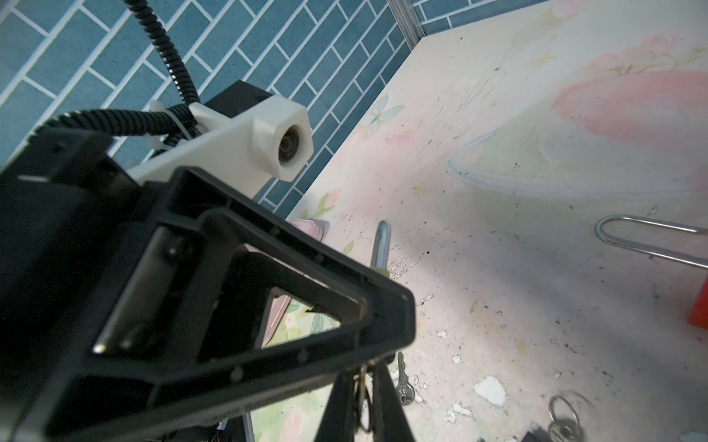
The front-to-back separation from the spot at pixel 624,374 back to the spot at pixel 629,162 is 54 mm.
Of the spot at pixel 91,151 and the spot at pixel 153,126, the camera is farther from the spot at pixel 153,126.
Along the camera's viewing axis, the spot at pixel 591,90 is 263 mm out.
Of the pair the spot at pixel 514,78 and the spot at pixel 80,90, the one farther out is the spot at pixel 80,90.
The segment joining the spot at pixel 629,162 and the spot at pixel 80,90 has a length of 704 mm.
